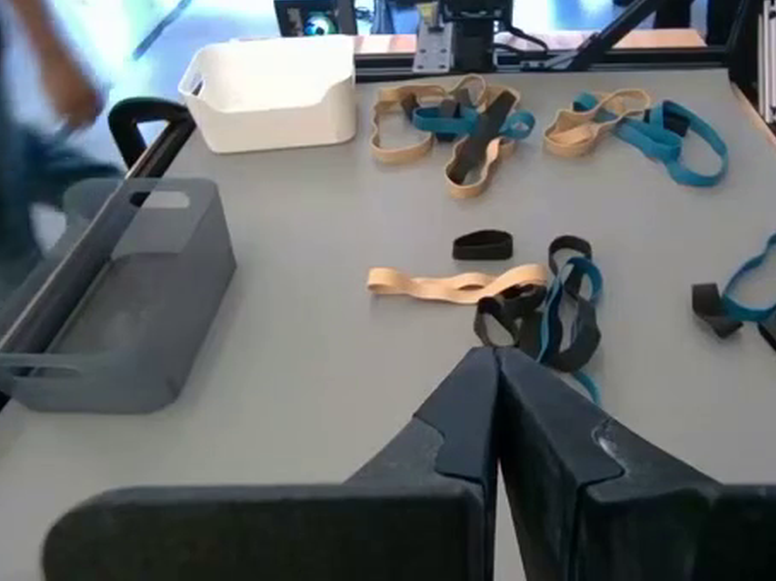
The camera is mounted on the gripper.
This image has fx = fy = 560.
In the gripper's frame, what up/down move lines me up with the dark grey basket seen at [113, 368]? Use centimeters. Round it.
12 down

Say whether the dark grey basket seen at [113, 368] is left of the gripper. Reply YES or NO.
YES

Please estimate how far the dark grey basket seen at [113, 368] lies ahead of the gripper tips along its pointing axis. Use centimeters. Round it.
22

